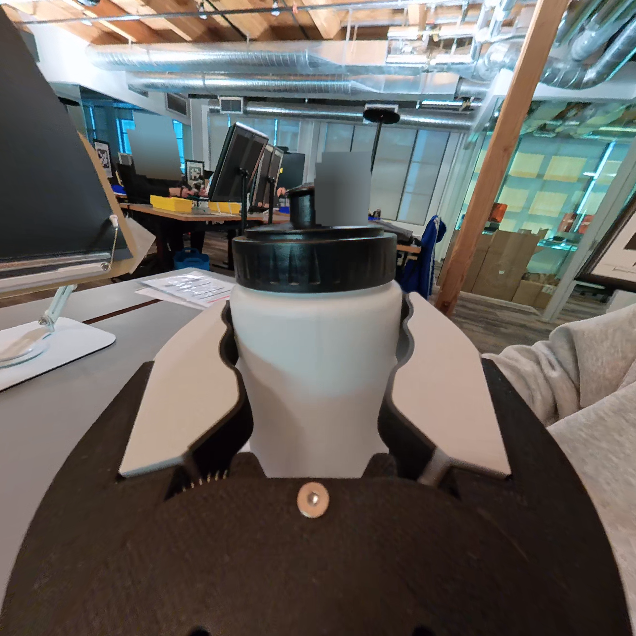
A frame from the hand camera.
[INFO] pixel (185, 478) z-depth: 0.061 m.
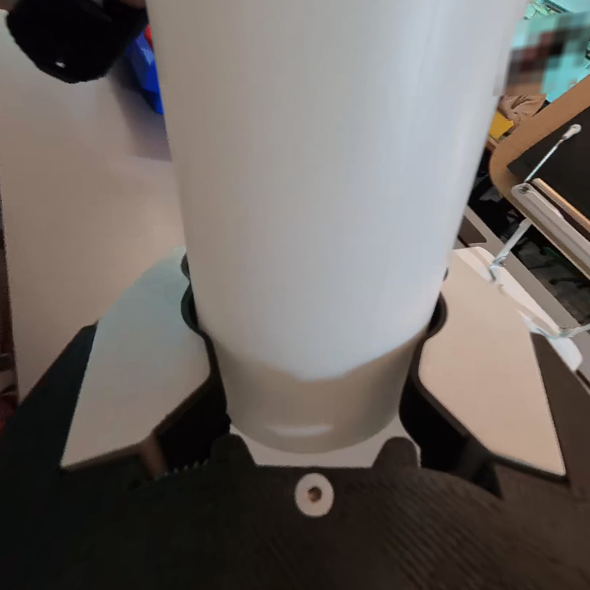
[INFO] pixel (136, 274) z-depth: 0.240 m.
